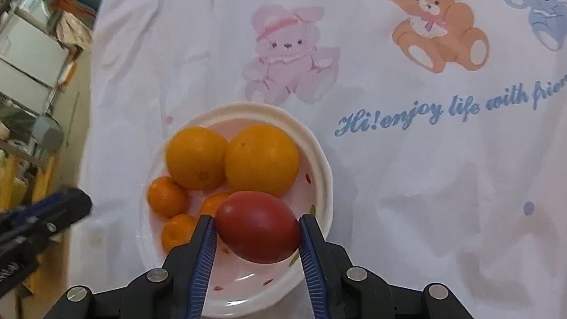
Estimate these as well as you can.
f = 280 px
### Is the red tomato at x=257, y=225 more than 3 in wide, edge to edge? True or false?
false

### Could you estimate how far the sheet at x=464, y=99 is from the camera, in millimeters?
about 184 mm

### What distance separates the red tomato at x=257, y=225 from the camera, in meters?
about 0.107 m

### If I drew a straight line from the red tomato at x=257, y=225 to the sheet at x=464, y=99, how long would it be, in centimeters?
about 20.5 cm

